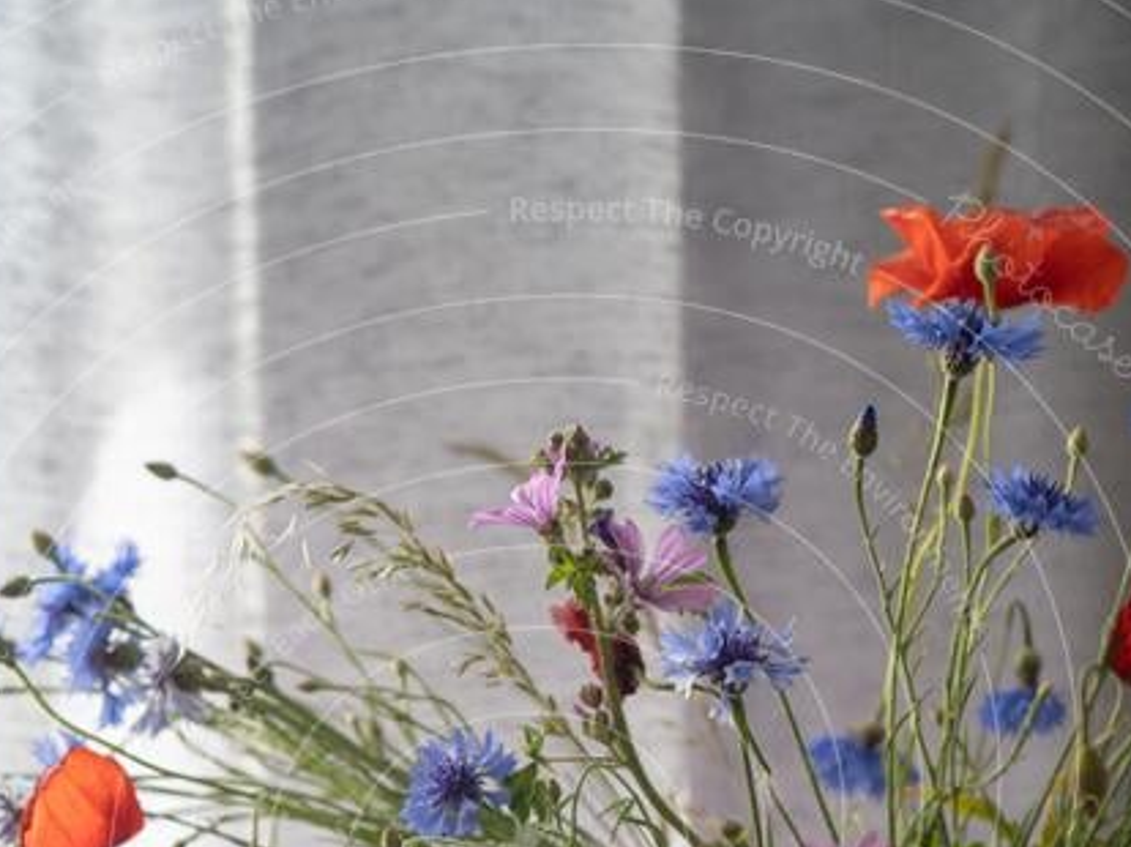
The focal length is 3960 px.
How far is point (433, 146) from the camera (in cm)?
149.6
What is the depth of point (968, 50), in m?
1.49
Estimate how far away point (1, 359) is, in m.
1.46
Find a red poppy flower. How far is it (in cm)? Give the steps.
Location: (1017, 247)
Edge pixels: (875, 263), (1126, 258)
Size in pixels = sqrt((1126 - 875)^2 + (263 - 258)^2) = 251 px
True size: about 7.2 cm
Depth = focal length * true size / size in pixels = 3960 * 7.2 / 251 = 113.6 cm
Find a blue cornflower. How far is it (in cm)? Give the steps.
Location: (965, 331)
Edge pixels: (889, 318), (1042, 345)
Size in pixels = sqrt((1042 - 889)^2 + (345 - 318)^2) = 155 px
True size: about 4.4 cm
Depth = focal length * true size / size in pixels = 3960 * 4.4 / 155 = 112.4 cm
